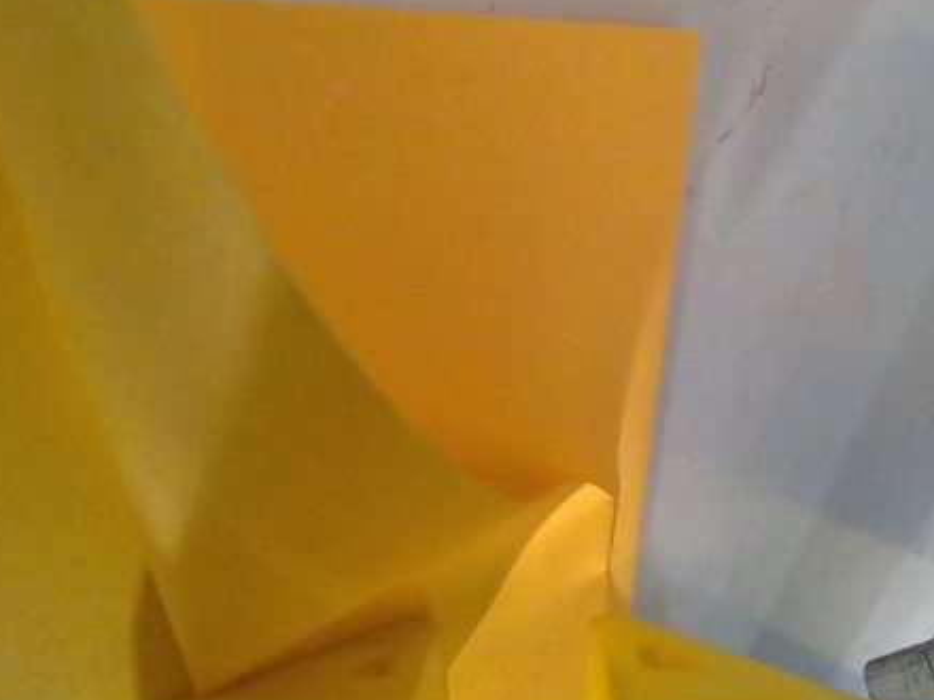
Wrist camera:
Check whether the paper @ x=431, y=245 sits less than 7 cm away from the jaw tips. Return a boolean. True
